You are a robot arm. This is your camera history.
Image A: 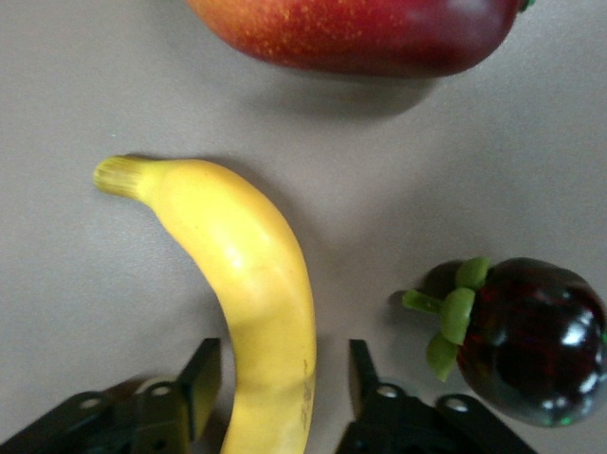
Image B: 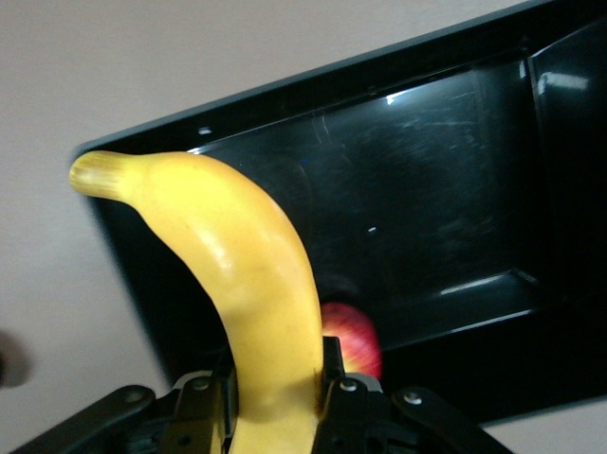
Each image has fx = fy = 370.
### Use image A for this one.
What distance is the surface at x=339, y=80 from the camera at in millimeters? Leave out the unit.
157

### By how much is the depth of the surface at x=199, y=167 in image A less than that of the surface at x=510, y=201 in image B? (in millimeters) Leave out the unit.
155

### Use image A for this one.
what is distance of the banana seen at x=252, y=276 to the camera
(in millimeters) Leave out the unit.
137

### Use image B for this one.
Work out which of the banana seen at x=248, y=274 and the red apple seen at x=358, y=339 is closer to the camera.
banana

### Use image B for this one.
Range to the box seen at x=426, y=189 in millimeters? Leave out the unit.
299

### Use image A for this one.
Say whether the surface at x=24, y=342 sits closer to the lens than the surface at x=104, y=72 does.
No

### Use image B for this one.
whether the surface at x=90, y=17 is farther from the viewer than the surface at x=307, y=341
Yes

